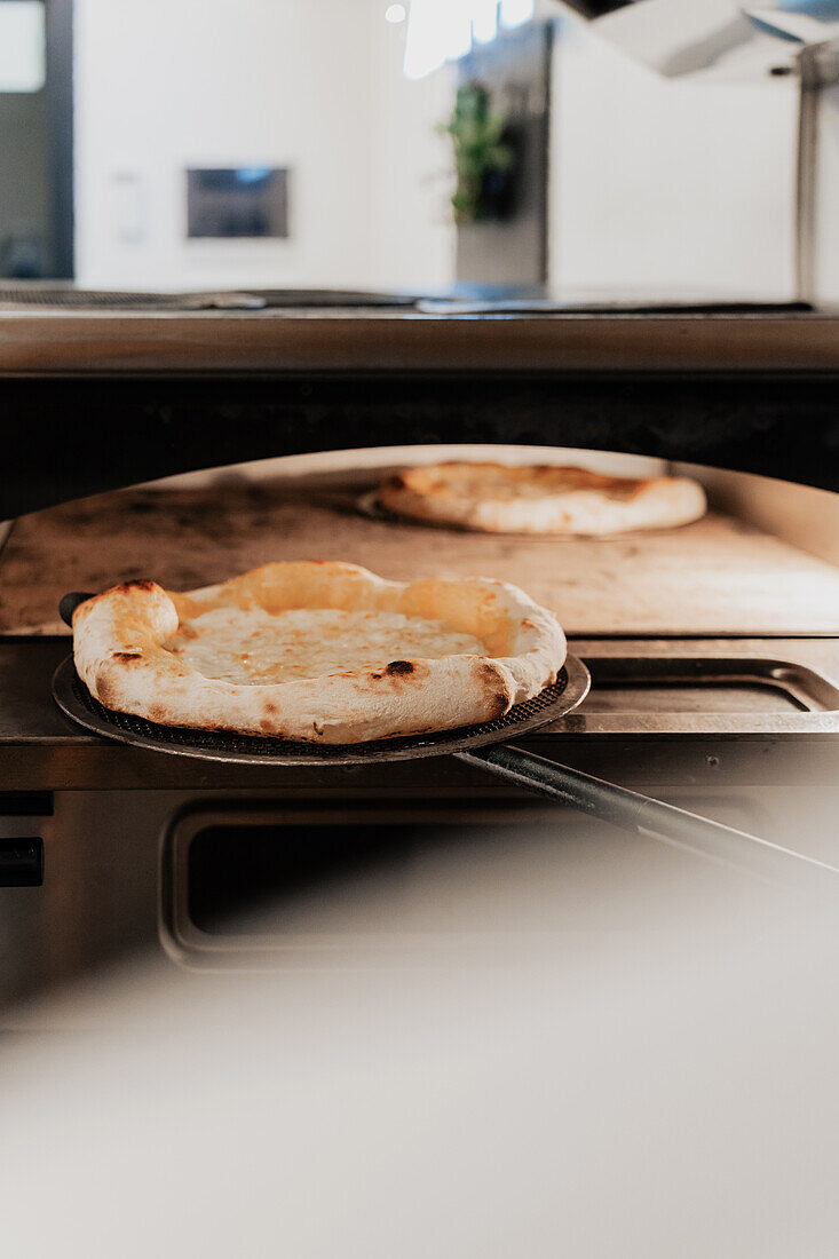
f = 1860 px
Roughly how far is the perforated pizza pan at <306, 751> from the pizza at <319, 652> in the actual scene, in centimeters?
About 17.7cm apart.
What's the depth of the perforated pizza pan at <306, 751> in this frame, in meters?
The camera is 1.129m from the perforated pizza pan at <306, 751>.
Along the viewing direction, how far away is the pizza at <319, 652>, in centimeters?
It's about 129.6cm away.
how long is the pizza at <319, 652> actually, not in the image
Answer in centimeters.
Best guess, 33.3cm.
